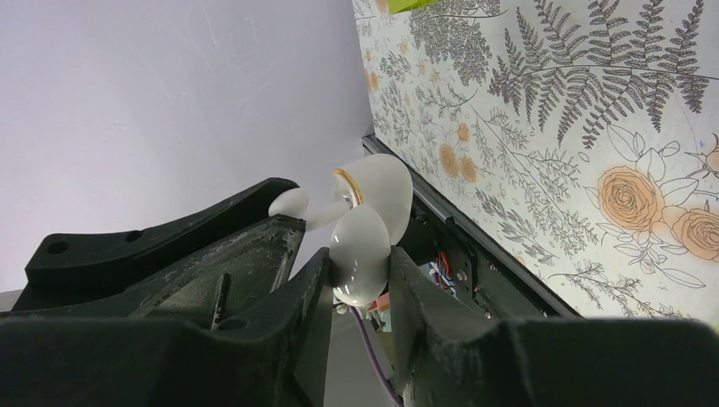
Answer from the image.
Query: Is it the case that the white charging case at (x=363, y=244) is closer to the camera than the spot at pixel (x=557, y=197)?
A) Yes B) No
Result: A
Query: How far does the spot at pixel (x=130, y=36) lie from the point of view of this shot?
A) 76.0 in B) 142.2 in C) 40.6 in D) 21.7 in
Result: D
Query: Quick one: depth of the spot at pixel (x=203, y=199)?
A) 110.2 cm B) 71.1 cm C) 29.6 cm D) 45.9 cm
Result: B
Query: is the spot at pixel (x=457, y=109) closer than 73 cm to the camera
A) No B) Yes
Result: B
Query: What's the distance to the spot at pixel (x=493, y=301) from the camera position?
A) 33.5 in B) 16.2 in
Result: B
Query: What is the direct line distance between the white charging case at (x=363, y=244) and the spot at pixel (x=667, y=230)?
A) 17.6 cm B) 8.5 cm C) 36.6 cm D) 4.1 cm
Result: A
